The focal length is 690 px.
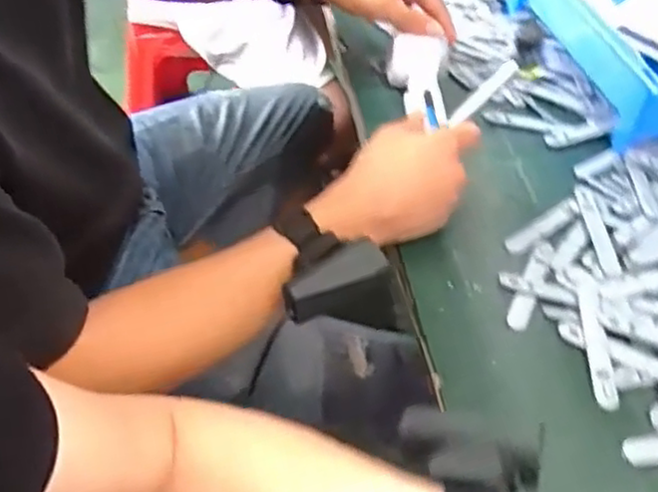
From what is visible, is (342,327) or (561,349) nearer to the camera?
(561,349)

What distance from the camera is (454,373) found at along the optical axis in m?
0.507

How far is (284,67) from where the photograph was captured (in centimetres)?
118.0

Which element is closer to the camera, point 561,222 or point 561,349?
point 561,349

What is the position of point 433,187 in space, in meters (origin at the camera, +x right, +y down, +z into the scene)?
(0.077, -0.044, 0.509)

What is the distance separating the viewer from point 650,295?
52.3 centimetres

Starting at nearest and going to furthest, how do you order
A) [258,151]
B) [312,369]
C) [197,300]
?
[197,300] < [312,369] < [258,151]

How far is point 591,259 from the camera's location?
21.79 inches

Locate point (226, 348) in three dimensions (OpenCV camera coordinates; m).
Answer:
(-0.066, 0.065, 0.463)

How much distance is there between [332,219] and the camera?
49.1 cm

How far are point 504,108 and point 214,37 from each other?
73.1 cm

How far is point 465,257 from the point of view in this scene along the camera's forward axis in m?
0.539

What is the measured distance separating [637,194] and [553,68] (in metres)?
0.210

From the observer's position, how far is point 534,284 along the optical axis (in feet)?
1.736

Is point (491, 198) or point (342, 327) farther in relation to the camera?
point (342, 327)

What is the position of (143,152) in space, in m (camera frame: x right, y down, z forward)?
(-0.215, -0.109, 0.801)

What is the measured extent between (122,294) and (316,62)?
79.2cm

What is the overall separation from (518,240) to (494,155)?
10.9 centimetres

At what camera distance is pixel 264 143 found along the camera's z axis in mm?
968

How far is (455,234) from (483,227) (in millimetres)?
32

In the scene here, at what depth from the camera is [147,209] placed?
726 millimetres

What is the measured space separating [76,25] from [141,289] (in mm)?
479

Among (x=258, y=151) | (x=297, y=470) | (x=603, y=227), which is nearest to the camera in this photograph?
(x=297, y=470)
